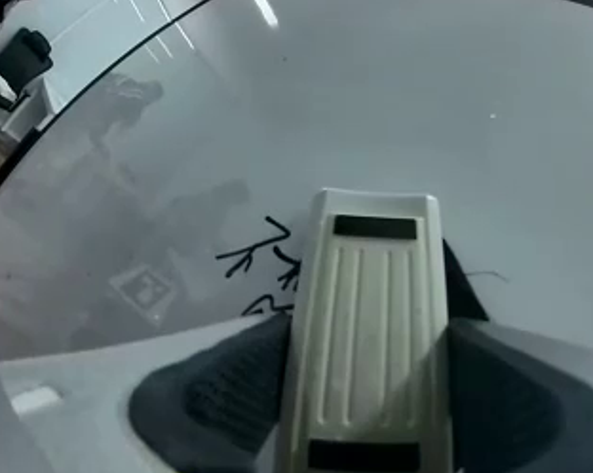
Between pixel column 514, row 297 and pixel column 430, row 139, the nearer to the camera turns out to be pixel column 514, row 297.
Between pixel column 172, row 308 and pixel column 401, row 331, the one that comes first in depth is pixel column 401, row 331.
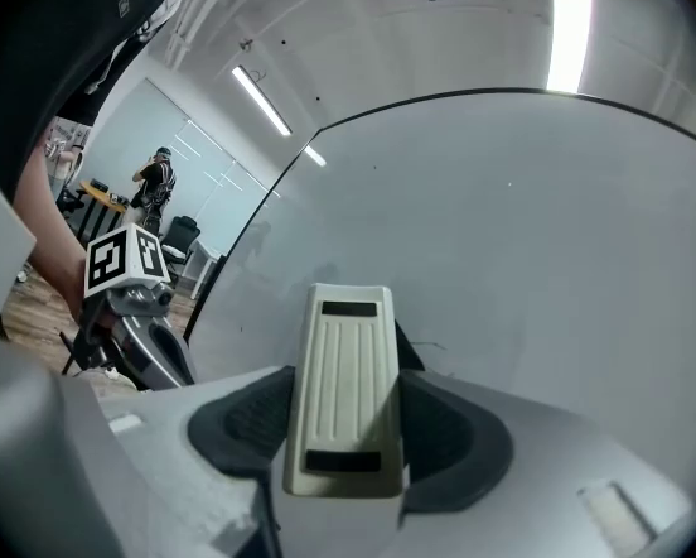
Between pixel column 201, row 167 and pixel column 332, row 181, the nearer to the camera turns out to be pixel column 332, row 181.
Between pixel column 235, row 115 and the eraser at column 344, row 388, the one that comes first in depth is the eraser at column 344, row 388.
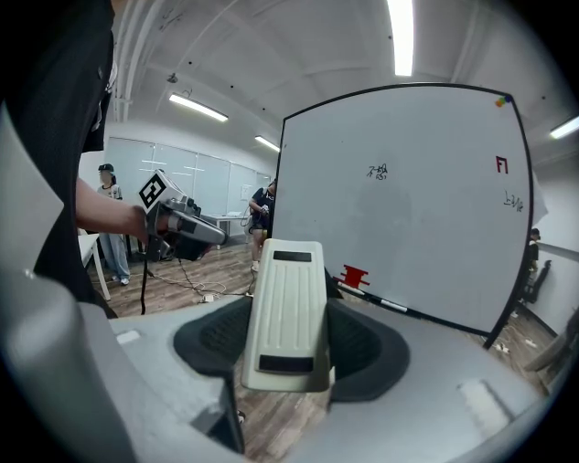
Between the eraser at column 286, row 313 and pixel column 335, row 221, the nearer to the camera turns out to be the eraser at column 286, row 313.
Between pixel column 296, row 143 and pixel column 177, row 152, the one that comes first in depth is pixel column 296, row 143.
